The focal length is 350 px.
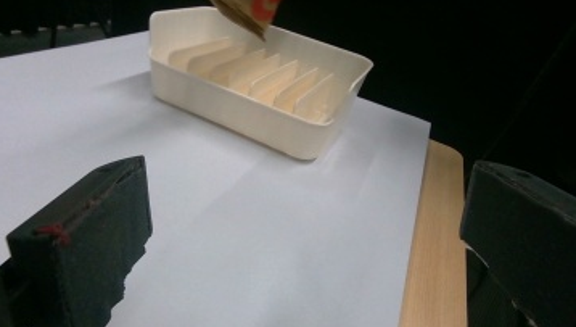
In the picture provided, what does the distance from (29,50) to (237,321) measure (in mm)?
2172

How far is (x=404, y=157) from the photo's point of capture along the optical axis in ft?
1.42

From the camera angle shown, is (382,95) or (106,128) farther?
(382,95)

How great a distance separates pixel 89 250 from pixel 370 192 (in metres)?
0.31

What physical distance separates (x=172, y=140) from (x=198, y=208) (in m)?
0.10

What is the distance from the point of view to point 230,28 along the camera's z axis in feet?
1.50

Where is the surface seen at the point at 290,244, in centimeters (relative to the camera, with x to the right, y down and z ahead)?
(0.2, 6.2, 26.8)

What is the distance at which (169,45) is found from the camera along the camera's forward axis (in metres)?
0.41

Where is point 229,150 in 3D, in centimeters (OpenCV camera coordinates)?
(-6.0, -1.3, 35.4)

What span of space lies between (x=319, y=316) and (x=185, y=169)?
0.17m

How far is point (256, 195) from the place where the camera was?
305 mm

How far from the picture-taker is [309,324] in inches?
8.45

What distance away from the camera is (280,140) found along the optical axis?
35.8cm

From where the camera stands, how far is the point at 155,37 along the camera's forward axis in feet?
1.26

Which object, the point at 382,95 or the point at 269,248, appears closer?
the point at 269,248

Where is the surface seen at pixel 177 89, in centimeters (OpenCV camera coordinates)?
(-12.1, -8.1, 37.7)

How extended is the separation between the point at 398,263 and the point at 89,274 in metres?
0.25

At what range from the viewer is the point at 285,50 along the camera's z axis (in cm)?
44.4

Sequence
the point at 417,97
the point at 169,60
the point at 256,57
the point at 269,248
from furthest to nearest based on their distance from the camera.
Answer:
1. the point at 417,97
2. the point at 256,57
3. the point at 169,60
4. the point at 269,248

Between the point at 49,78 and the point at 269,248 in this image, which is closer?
the point at 269,248

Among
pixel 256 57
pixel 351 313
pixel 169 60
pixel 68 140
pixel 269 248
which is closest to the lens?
pixel 351 313

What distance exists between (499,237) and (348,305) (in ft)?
0.56

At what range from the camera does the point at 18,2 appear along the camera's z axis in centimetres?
183.2
